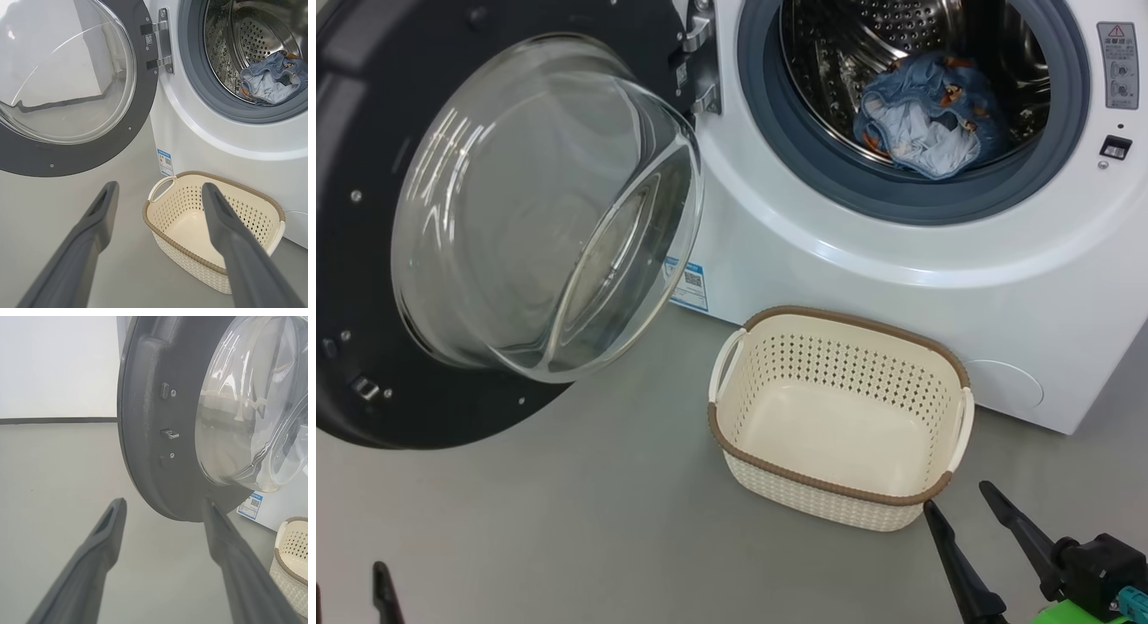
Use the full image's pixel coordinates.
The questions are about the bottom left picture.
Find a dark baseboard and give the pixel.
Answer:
[3,420]

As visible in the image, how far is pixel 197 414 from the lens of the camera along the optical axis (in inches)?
10.26

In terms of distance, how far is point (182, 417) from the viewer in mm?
233

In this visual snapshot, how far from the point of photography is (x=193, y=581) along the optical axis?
0.568 m

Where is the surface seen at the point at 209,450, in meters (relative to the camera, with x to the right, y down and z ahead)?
(0.076, -0.026, 0.282)

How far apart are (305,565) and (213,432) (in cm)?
58.9

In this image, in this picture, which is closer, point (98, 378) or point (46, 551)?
point (46, 551)

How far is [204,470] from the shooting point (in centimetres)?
30.6

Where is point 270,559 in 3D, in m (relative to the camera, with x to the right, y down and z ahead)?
(0.344, 0.267, 0.598)

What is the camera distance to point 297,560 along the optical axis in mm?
594

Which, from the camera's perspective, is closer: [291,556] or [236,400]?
[236,400]

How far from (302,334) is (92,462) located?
3.542ft

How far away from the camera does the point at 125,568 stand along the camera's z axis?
0.616 meters

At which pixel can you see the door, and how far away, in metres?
(149, 443), 0.224 metres

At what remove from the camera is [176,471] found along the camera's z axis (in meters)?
0.268

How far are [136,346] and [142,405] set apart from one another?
54 mm

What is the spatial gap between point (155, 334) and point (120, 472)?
898 mm

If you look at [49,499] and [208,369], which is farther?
[49,499]

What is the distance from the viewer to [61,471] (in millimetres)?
1100
